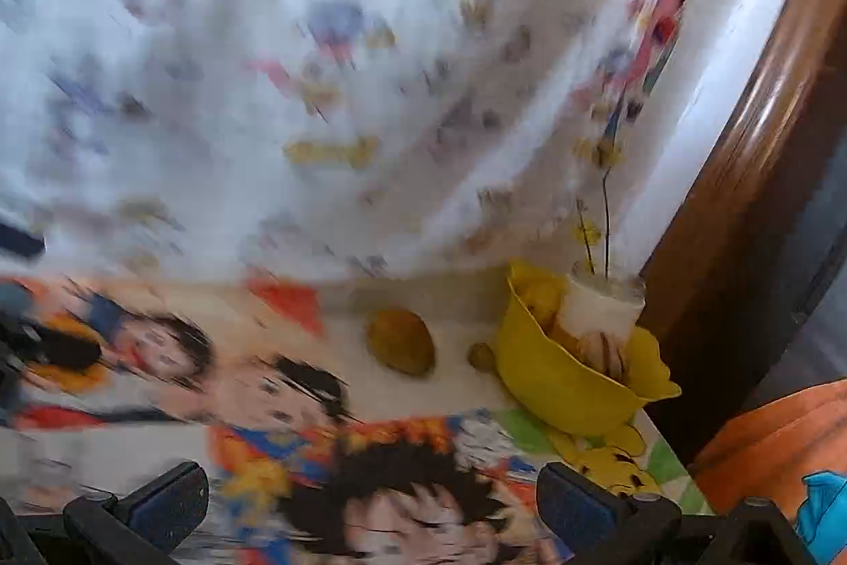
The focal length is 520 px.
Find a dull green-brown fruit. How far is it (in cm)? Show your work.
Location: (398, 337)
Edge pixels: (369, 324), (435, 357)
Size in the image = √((435 - 369)² + (357 - 324)²) = 74 px
Real size ≈ 7.1 cm
Distance = focal length × real size / size in the image = 520 × 7.1 / 74 = 49.9 cm
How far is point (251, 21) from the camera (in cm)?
28.7
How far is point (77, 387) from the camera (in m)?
0.29
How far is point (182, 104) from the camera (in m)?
0.31
